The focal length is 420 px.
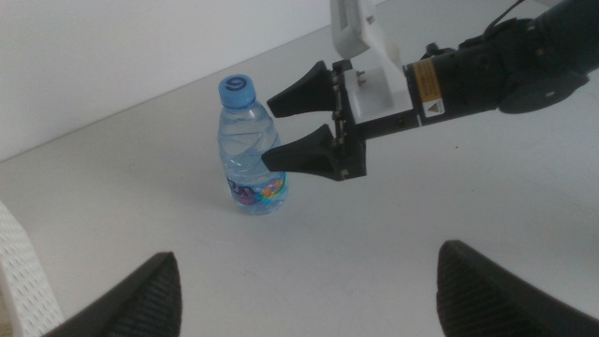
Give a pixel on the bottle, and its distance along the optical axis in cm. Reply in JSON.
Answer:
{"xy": [250, 149], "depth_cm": 41.8}

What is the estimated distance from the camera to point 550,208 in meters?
0.454

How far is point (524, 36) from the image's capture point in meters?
0.311

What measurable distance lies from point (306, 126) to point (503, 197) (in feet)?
0.859

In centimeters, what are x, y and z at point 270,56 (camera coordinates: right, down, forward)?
(-4.8, -19.3, 72.9)

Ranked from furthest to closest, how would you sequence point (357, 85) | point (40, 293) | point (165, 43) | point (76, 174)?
point (165, 43) → point (76, 174) → point (40, 293) → point (357, 85)

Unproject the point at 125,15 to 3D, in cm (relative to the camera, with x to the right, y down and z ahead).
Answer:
(-23.1, -20.5, 56.9)

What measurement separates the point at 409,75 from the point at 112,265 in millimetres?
364

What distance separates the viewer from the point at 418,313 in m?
0.394

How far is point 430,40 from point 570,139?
27.8cm

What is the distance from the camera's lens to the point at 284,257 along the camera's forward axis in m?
0.449

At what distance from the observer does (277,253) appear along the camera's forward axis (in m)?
0.453

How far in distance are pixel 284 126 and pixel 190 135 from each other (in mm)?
133

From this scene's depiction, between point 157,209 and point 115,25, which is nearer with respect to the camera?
point 157,209

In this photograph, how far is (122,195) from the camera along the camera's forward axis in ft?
1.753

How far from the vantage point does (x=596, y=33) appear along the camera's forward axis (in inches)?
11.08

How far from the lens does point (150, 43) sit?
2.006 feet

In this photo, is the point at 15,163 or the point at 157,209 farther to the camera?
the point at 15,163
